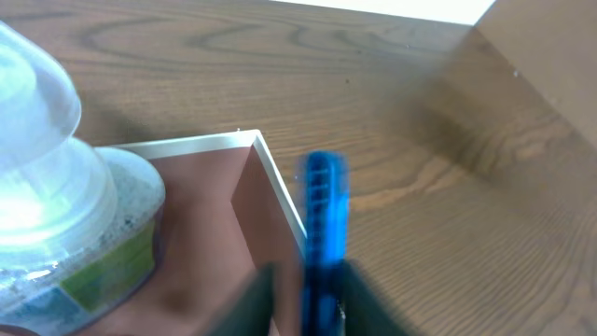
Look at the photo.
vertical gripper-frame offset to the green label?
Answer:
down: 3.0 centimeters
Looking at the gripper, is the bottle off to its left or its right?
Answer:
left
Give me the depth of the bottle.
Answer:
9.2 centimeters
